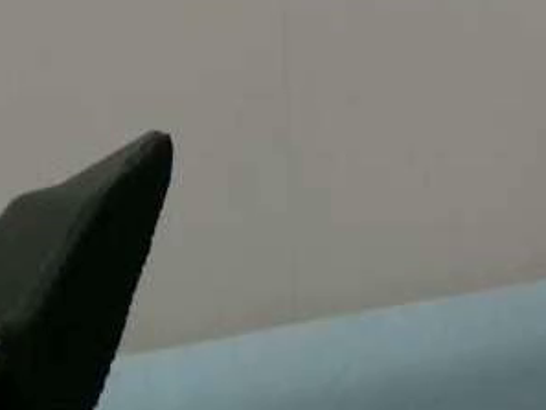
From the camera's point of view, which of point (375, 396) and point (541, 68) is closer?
point (375, 396)

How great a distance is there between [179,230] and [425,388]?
9.62 inches

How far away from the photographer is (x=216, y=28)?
56.6cm

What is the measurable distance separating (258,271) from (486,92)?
0.978ft

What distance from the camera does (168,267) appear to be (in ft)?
1.871

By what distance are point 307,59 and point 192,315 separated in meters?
0.214

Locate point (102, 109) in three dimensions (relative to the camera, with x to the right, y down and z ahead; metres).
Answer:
(-0.148, -0.064, 0.549)

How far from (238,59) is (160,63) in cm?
7.1

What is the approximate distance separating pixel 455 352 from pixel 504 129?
0.837 feet

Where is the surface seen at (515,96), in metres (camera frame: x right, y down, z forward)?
(0.281, -0.094, 0.659)

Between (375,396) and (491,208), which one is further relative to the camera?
(491,208)

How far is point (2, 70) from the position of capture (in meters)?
0.541

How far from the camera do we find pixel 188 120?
562mm

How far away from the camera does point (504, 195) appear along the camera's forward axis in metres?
0.659

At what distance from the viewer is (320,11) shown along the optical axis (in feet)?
1.949

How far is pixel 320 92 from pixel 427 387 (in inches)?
9.51

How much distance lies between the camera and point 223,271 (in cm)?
57.5

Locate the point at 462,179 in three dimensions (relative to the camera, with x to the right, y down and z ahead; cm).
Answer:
(21.1, -2.1, 64.4)

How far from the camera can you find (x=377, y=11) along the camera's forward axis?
0.611 metres

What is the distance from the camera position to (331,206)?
603 millimetres
